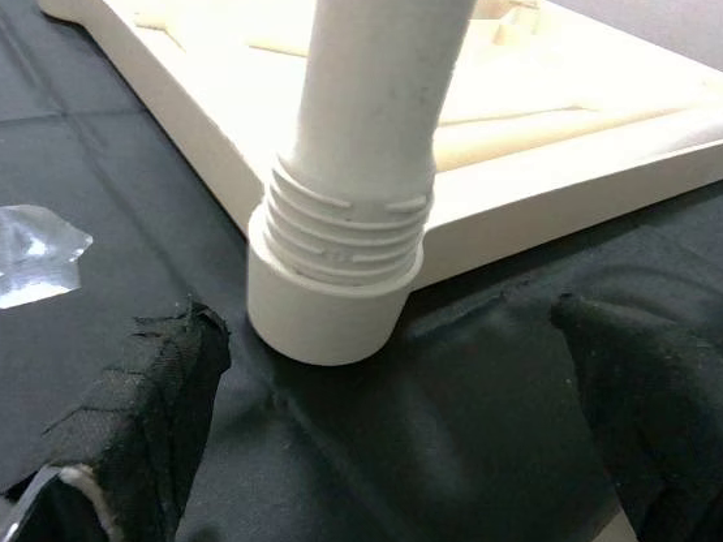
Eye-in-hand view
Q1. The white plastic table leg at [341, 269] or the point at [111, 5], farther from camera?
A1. the point at [111, 5]

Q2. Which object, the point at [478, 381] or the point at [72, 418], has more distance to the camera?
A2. the point at [478, 381]

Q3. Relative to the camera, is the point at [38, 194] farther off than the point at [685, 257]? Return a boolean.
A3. false

